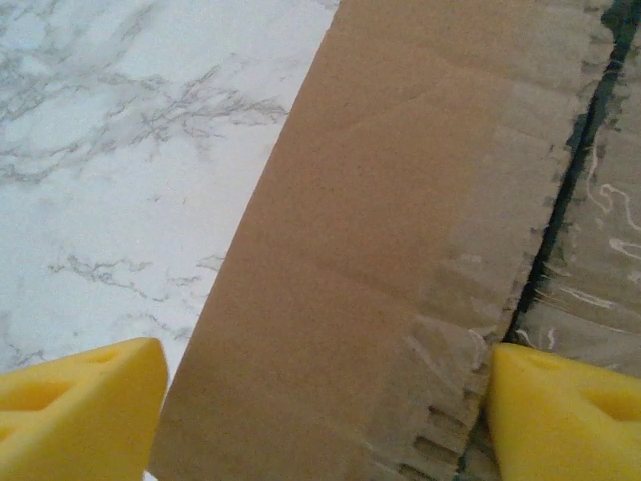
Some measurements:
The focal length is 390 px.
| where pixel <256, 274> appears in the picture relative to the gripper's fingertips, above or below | Above |
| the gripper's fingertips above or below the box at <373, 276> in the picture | Below |
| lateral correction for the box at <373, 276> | Right |
